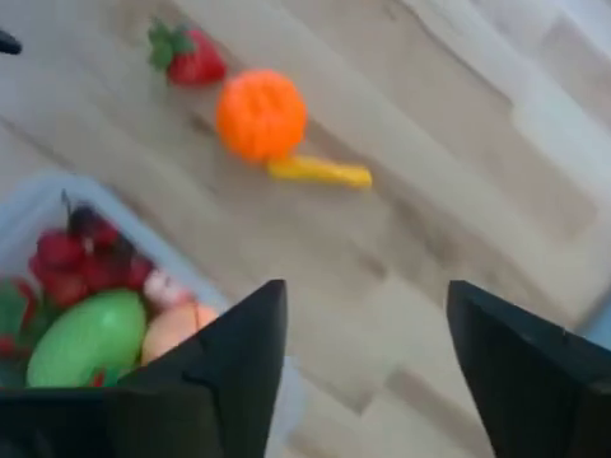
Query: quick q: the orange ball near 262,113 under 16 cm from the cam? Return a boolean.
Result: false
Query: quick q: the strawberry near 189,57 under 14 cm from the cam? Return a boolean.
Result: false
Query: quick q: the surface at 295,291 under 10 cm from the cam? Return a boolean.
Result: false
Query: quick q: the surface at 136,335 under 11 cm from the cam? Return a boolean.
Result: false
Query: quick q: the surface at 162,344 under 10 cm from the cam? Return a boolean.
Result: false
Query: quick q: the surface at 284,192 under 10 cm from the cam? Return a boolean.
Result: false
